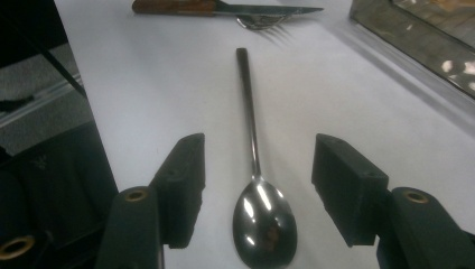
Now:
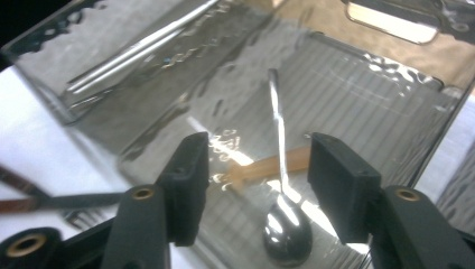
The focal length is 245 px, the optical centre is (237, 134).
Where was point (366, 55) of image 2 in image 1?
out of view
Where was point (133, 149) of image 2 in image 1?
out of view
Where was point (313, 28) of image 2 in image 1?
out of view
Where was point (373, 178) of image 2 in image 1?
on the gripper
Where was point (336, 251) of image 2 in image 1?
out of view
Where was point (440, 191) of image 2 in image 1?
out of view
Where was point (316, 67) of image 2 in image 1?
out of view
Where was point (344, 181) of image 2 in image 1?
on the gripper
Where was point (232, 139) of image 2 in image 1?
out of view
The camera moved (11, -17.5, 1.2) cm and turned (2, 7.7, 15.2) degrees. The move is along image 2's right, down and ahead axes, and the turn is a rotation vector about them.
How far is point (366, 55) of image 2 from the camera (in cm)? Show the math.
Match in image 1: out of view, so can't triangulate
Depth ≈ 26.7 cm
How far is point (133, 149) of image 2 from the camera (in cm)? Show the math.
Match in image 1: out of view, so can't triangulate
Depth ≈ 25.5 cm
